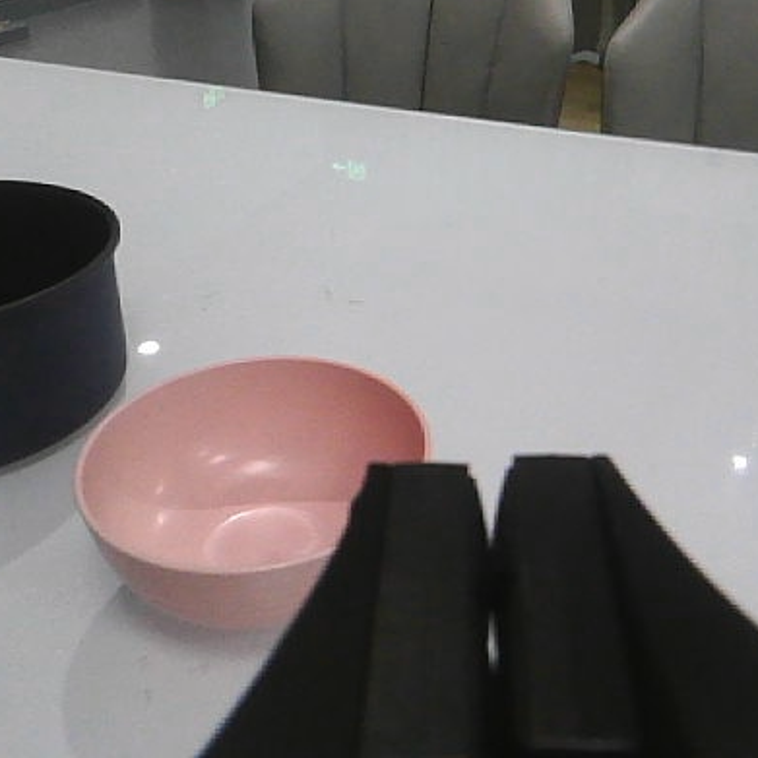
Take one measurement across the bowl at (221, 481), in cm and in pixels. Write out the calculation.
Physical size ≈ 12.9 cm
Opposite edges: (134, 592), (330, 362)
Size in the image = √((330 − 134)² + (592 − 362)²) = 302 px
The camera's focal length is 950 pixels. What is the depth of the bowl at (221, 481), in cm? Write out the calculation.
Distance = focal length × physical size / size in the image = 950 × 12.9 / 302 = 40.6 cm
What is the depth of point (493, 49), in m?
1.359
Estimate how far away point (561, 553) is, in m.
0.101
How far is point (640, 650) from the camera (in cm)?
8.6
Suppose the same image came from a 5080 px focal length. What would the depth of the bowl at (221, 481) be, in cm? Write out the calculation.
Distance = focal length × physical size / size in the image = 5080 × 12.9 / 302 = 217.0 cm
